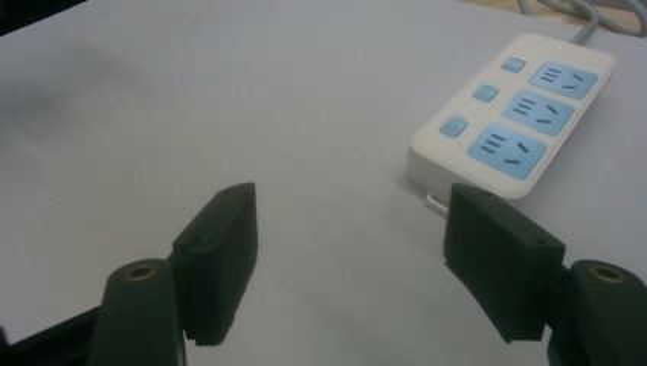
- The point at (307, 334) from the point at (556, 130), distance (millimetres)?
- About 182 millimetres.
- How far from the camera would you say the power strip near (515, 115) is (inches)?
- 8 inches or so.
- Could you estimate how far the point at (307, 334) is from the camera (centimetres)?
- It's about 17 centimetres away.
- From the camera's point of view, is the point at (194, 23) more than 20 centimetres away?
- yep
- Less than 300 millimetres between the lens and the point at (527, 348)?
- yep
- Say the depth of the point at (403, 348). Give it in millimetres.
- 157 millimetres, roughly.
